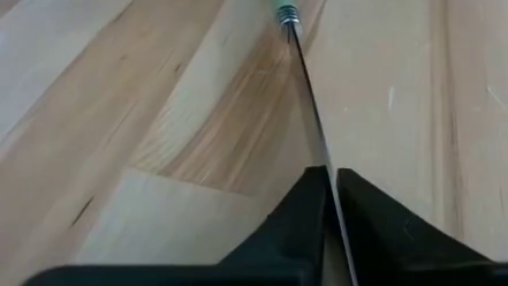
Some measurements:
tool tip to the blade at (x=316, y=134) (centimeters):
1.9
